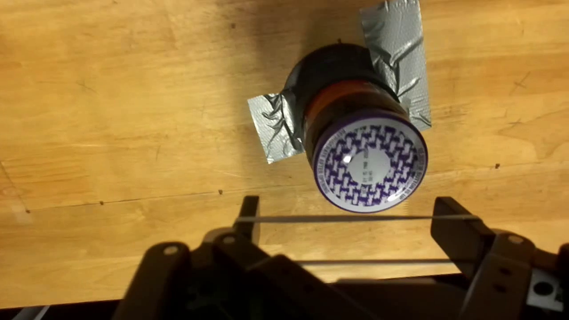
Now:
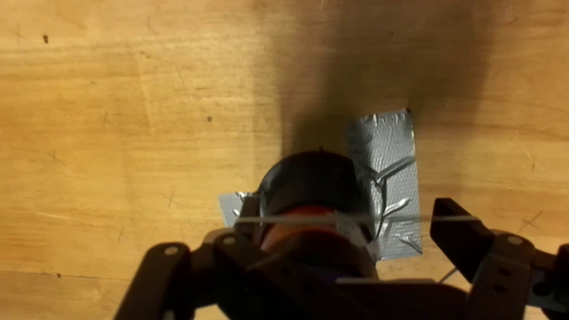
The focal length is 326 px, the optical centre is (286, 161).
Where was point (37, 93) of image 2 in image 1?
[56, 19]
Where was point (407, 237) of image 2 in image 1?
[418, 113]
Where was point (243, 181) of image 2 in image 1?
[270, 83]
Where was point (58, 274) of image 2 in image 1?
[101, 202]
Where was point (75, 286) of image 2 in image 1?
[120, 211]
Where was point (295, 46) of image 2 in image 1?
out of view
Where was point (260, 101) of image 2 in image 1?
[280, 1]
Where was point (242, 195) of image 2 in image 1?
[270, 96]
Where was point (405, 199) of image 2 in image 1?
[415, 78]
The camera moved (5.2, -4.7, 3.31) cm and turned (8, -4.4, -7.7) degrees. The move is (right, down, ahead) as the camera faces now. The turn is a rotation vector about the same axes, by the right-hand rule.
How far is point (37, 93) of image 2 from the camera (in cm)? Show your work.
Same point in image 1: (56, 19)
Lens distortion: small
Corrected for the turn = (56, 19) rotated by (-8, 4.4, 7.7) degrees = (118, 51)
Shift in x = 118 - 37 = 81 px
Pixels from centre = 118 - 286 = -168 px
Depth = (focal length * move right - pixels from centre * move ahead) / shift = (326 * 5.2 - (-168) * 3.31) / 81 = (1695.2 - (-556.08)) / 81 = 2251.28 / 81 = 27.8 cm
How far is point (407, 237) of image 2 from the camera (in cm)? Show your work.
Same point in image 1: (418, 113)
Lens distortion: small
Corrected for the turn = (418, 113) rotated by (-8, 4.4, 7.7) degrees = (449, 178)
Shift in y = 178 - 237 = -59 px
Pixels from centre = 178 - 161 = 17 px
Depth = (focal length * move down - pixels from centre * move ahead) / shift = (326 * (-4.7) - 17 * 3.31) / (-59) = (-1532.2 - 56.27) / (-59) = -1588.47 / (-59) = 26.9 cm
